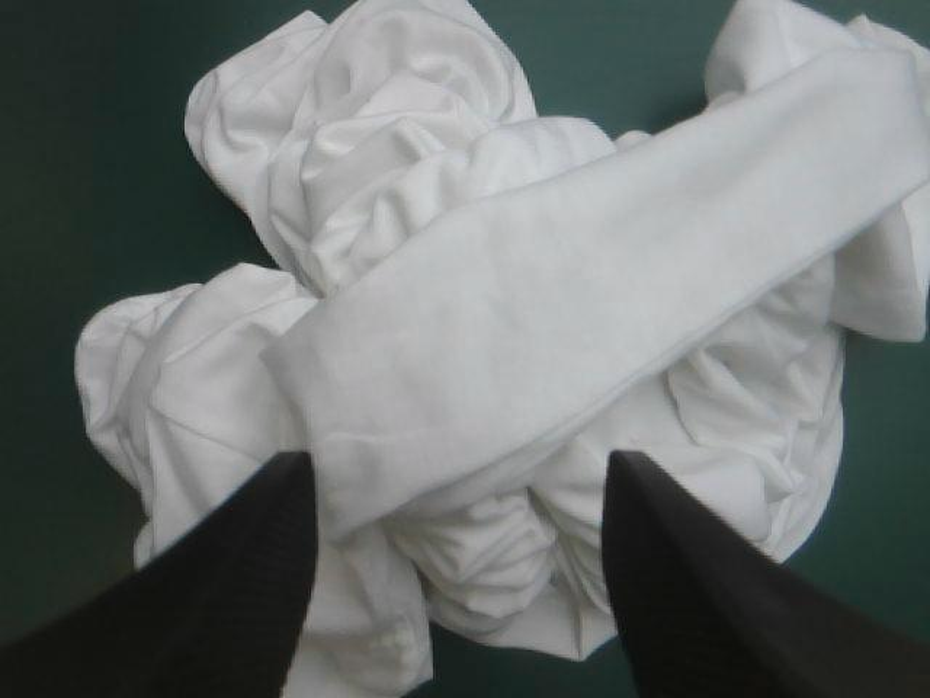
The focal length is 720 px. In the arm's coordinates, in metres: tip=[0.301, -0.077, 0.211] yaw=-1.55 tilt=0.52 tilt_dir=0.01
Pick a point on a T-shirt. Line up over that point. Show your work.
T-shirt: at (510, 320)
Going straight down, the gripper lands at: (464, 479)
Error right in the image ≈ 0.012 m
Error up in the image ≈ 0.038 m
Image right, in the arm's axes = (cos(yaw), sin(yaw)) = (cos(-1.55), sin(-1.55)) = (0.021, -1.000)
Image up, in the arm's axes = (-sin(yaw), cos(yaw)) = (1.000, 0.021)
Move = error right · image right + error up · image up = 0.012 · (0.021, -1.000) + 0.038 · (1.000, 0.021) = (0.038, -0.011) m
Goal = tip + move = (0.301, -0.077) + (0.038, -0.011) = (0.339, -0.088) m
Distance to move = √(0.038² + (-0.011)²) = 0.040 m
Already lined up (within 0.02 m)? 0.040 ≥ 0.02, so no
